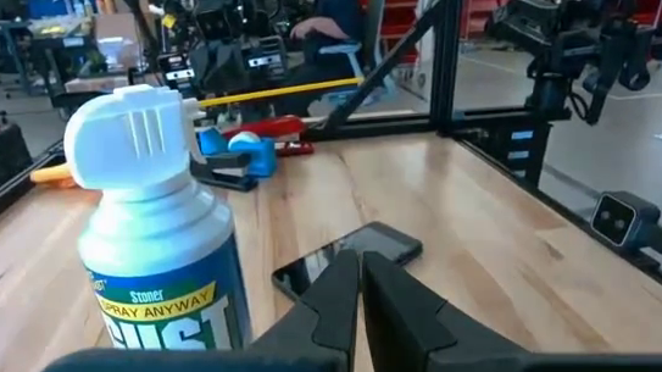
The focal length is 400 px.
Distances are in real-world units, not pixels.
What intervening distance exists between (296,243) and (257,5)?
0.372 m

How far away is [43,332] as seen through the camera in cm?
33.8

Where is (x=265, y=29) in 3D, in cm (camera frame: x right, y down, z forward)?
(-9.9, -23.2, 59.2)

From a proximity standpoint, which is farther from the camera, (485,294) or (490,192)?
(490,192)

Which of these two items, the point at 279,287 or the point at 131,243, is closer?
the point at 131,243

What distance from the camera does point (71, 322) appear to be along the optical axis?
0.347 meters

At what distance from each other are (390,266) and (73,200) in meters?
0.637

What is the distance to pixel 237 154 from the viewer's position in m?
0.596

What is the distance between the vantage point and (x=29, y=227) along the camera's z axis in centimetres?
51.4

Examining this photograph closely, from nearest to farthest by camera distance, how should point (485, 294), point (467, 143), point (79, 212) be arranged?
point (485, 294) → point (79, 212) → point (467, 143)

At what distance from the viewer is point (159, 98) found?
0.156 metres

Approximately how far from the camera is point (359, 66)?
7.169 ft

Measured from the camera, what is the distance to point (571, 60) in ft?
2.466

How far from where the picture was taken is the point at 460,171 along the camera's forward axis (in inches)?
24.12

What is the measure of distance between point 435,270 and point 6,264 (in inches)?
18.91

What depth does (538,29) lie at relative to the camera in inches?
31.40

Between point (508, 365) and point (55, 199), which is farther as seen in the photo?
point (55, 199)

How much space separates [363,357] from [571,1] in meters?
0.878

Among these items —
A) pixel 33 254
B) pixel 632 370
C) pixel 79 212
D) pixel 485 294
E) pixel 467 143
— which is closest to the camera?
pixel 632 370

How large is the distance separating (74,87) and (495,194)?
87.76 inches

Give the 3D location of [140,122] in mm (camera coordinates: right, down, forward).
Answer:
(-74, -25, 151)

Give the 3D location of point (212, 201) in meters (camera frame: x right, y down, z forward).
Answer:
(-0.054, 0.007, 0.178)

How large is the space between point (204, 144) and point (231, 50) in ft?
0.561
